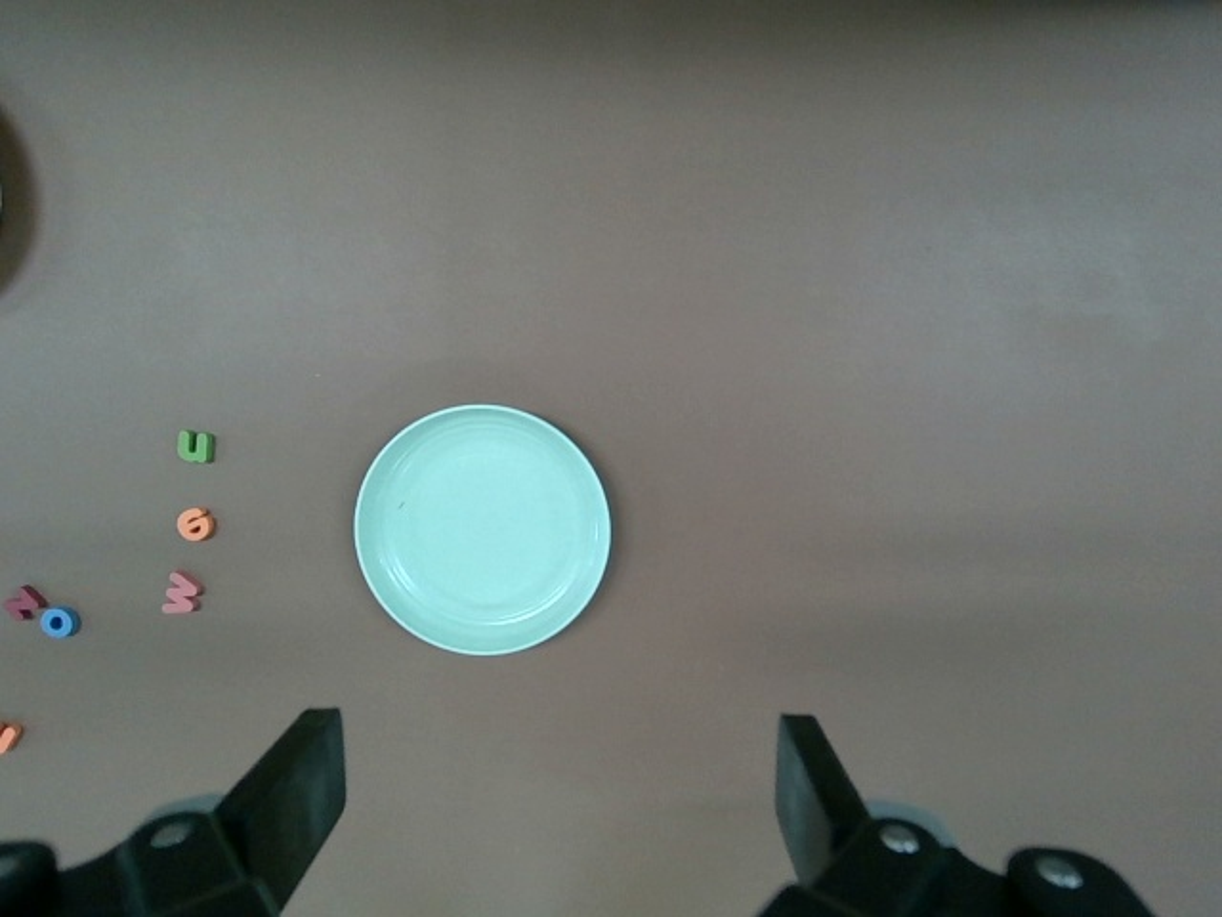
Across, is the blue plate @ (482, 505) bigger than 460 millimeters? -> nope
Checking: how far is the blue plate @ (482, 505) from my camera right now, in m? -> It's 0.591 meters away.
